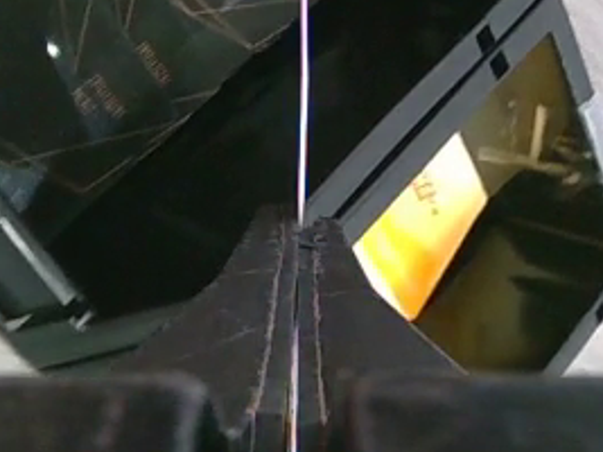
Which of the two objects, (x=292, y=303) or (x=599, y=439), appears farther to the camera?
(x=292, y=303)

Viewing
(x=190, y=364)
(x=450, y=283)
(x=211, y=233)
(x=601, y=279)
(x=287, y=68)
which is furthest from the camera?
(x=450, y=283)

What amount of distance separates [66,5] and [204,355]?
0.177 m

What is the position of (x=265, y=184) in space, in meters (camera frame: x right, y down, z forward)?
(-0.010, -0.012, 0.241)

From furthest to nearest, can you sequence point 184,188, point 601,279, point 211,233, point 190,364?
point 601,279
point 184,188
point 211,233
point 190,364

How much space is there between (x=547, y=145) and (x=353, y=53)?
8.9 centimetres

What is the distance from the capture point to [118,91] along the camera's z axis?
255mm

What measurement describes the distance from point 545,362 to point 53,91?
0.623 ft

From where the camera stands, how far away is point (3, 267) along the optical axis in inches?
8.55

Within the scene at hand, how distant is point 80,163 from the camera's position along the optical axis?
25.5cm

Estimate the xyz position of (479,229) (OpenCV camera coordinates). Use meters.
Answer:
(0.072, 0.001, 0.358)

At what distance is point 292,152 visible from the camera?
0.246 meters

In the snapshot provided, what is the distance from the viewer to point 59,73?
24.3cm

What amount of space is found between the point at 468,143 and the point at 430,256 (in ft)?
0.151

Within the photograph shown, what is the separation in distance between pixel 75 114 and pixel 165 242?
47mm

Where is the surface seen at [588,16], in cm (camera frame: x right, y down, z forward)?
(13.4, -9.8, 40.4)

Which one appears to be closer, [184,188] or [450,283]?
[184,188]

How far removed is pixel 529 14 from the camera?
255mm

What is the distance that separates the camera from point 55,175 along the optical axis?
251 mm

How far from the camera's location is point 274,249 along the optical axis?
121 millimetres

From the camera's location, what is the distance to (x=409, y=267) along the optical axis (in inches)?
13.38

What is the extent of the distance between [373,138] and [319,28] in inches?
2.61
